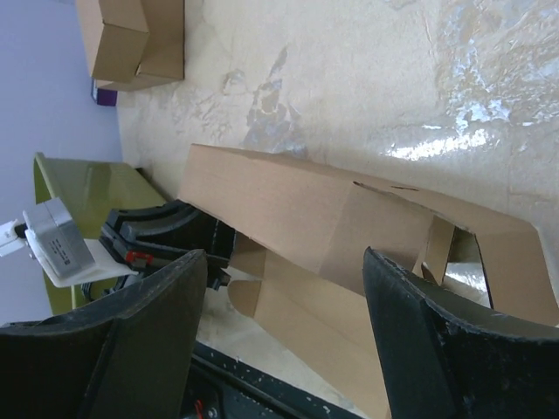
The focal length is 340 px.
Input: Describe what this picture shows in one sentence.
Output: A camera view past two dark gripper fingers shows an open brown cardboard box on a shiny, light-coloured floor, with a green container, some black and white equipment and more cardboard nearby.
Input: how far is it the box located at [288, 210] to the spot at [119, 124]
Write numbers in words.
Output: Twenty-eight inches.
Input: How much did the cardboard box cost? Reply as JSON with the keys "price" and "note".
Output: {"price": null, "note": "The price can't be told from the photo."}
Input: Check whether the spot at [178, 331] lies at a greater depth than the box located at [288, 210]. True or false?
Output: False.
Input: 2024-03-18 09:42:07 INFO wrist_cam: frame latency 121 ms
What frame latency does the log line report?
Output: 121 ms
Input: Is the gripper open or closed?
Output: Open
